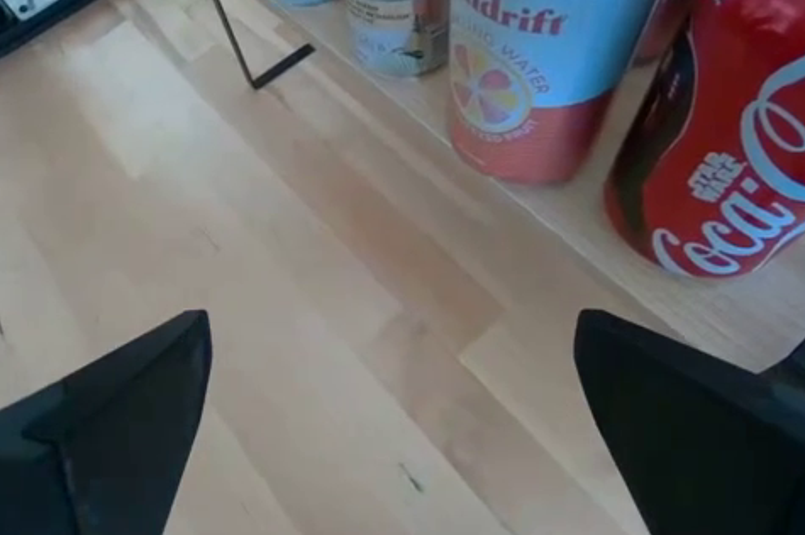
| Camera frame vertical offset sign from the tool axis for the red Coca-Cola can at x=755, y=148 | up |
| the red Coca-Cola can at x=755, y=148 along-axis offset from the fingertips | 1.8 inches |
| lateral correction for the red Coca-Cola can at x=755, y=148 | right |
